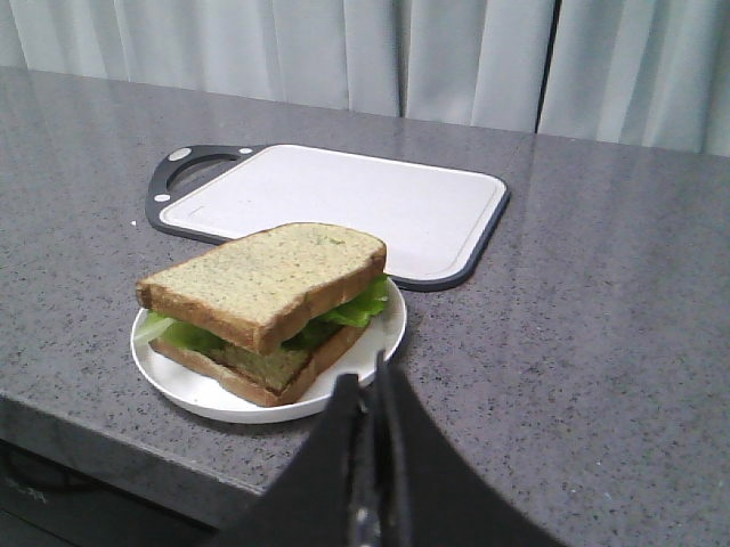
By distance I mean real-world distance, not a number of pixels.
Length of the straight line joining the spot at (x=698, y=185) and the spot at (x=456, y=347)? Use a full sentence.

As the crow flies, the spot at (x=698, y=185) to the spot at (x=456, y=347) is 40.9 cm.

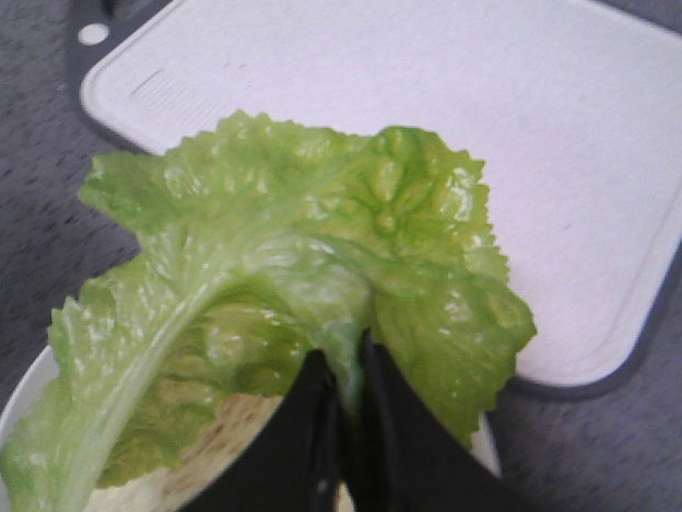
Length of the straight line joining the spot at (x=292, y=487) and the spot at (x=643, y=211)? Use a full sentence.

As the crow flies, the spot at (x=292, y=487) to the spot at (x=643, y=211) is 25.3 cm.

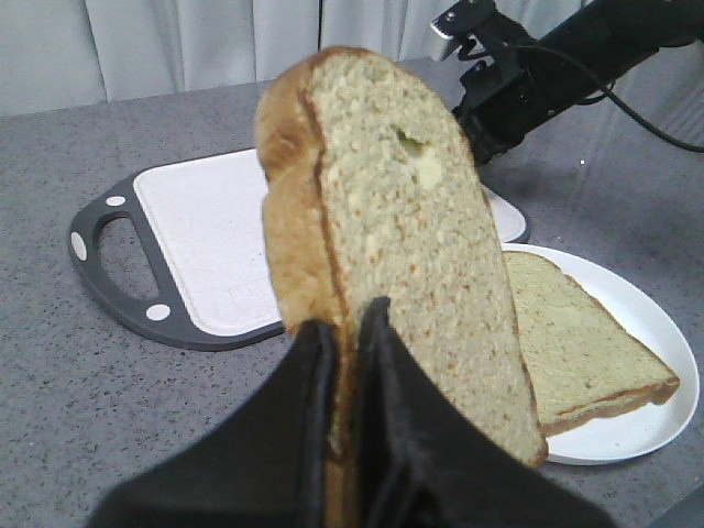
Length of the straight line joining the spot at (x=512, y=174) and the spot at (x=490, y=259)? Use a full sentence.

As the crow flies, the spot at (x=512, y=174) to the spot at (x=490, y=259) is 40.1 cm.

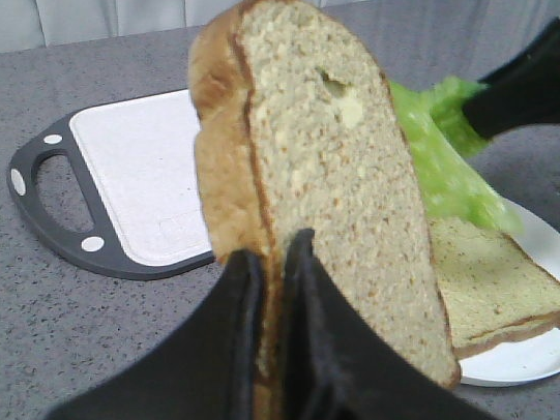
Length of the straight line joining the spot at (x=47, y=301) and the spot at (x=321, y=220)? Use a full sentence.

As the crow flies, the spot at (x=47, y=301) to the spot at (x=321, y=220) is 26.1 cm.

